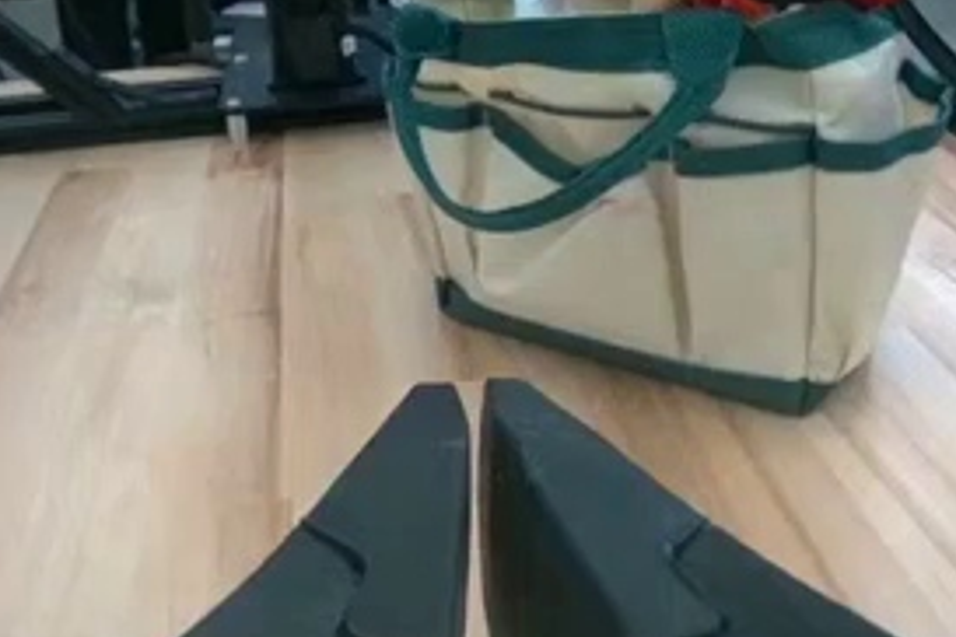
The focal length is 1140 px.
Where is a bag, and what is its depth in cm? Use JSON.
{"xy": [667, 159], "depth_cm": 37.9}
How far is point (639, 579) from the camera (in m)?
0.07
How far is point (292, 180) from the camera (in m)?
0.66
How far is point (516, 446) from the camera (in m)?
0.09
